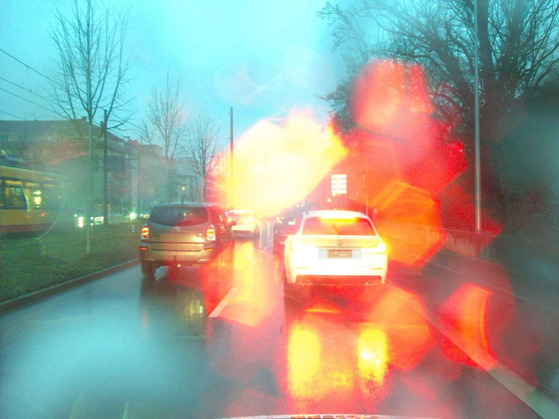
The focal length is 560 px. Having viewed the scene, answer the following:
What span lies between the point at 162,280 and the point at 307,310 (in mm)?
3783

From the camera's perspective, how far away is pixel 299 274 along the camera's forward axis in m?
9.18

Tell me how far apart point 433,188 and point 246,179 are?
1733 inches

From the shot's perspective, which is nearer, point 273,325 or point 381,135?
point 273,325

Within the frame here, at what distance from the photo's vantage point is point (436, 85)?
20.9 m

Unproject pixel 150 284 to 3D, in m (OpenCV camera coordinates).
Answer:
(-2.61, 1.44, 11.54)

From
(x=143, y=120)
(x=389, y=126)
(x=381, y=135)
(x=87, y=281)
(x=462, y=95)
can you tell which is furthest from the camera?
(x=389, y=126)

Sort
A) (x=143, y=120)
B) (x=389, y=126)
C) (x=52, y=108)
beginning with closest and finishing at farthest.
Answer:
(x=52, y=108) → (x=143, y=120) → (x=389, y=126)

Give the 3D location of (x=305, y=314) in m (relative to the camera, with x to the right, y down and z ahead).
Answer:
(0.42, 1.62, 9.14)

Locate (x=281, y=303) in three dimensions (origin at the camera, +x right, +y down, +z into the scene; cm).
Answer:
(3, 145, 910)

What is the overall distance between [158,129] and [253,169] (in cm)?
4123

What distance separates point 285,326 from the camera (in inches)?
357

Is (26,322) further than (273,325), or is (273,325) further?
(273,325)

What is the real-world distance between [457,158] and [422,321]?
14049mm

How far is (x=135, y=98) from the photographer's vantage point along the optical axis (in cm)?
1561

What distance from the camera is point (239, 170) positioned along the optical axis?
56.2 meters

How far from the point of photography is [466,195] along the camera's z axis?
2050cm

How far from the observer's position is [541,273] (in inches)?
432

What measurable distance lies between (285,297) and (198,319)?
10.1 feet

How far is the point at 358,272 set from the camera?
912 centimetres

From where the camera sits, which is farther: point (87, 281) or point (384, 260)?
point (87, 281)

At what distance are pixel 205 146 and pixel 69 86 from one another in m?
19.8

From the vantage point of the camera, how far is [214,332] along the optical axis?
11.6m
